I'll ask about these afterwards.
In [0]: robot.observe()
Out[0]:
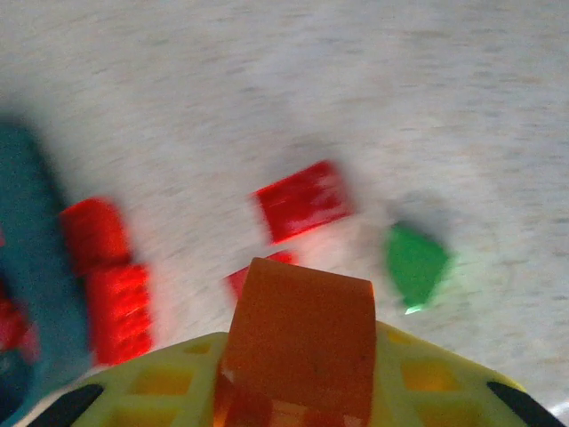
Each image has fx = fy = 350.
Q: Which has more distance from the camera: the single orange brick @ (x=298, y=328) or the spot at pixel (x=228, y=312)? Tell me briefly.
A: Looks like the spot at pixel (x=228, y=312).
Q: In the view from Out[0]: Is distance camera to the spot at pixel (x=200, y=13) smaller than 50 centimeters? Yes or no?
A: Yes
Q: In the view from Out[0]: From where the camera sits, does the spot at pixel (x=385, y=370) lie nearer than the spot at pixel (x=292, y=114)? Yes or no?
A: Yes
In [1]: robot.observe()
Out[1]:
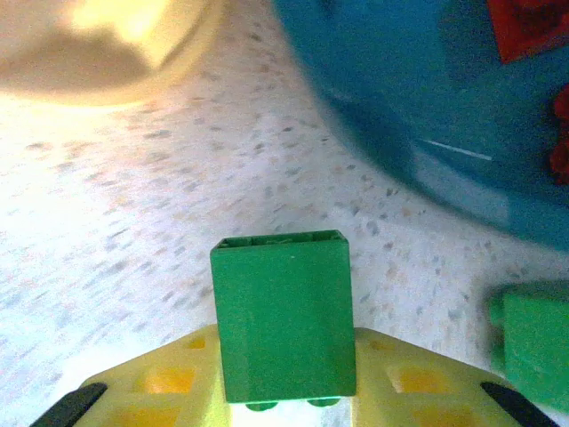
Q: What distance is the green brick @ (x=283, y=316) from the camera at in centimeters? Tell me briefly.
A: Roughly 8.0 centimeters from the viewpoint.
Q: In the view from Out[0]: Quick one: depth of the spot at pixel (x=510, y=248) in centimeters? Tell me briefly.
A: Roughly 17.3 centimeters from the viewpoint.
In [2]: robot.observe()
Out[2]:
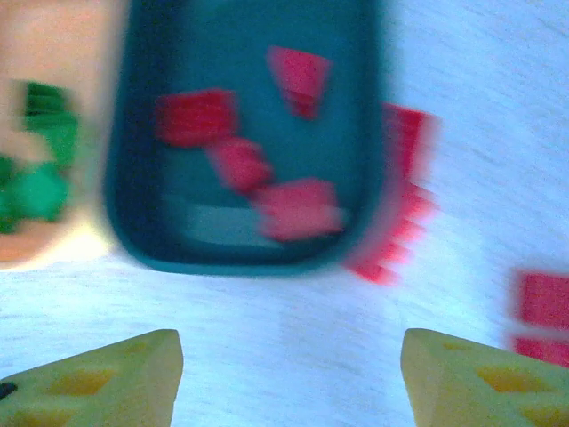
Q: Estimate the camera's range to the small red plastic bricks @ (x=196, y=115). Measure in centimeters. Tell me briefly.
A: Depth: 24.6 centimeters.
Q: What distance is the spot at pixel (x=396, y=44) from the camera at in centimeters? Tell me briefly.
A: Roughly 25.6 centimeters.
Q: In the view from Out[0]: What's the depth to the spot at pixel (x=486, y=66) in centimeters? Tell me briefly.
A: Roughly 17.7 centimeters from the viewpoint.
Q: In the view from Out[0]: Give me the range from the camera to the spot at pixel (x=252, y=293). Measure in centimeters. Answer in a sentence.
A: That's 8.6 centimeters.
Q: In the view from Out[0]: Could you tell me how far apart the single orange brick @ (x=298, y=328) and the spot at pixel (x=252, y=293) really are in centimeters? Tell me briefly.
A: Close to 1.4 centimeters.
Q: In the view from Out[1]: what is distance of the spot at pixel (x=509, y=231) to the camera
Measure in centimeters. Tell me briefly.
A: Maybe 11.2 centimeters.
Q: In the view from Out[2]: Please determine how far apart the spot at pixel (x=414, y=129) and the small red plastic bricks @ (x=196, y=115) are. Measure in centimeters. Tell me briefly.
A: Estimated: 14.8 centimeters.
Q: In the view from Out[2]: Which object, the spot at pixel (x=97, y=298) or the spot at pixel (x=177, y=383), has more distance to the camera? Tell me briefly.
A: the spot at pixel (x=97, y=298)
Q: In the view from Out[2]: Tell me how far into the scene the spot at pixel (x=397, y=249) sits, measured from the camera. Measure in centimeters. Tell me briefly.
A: About 22.7 centimeters from the camera.
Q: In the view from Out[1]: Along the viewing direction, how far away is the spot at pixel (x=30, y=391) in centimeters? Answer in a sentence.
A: The depth is 11.5 centimeters.
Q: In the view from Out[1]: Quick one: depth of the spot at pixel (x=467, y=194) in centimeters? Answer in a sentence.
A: I'd say 10.9 centimeters.
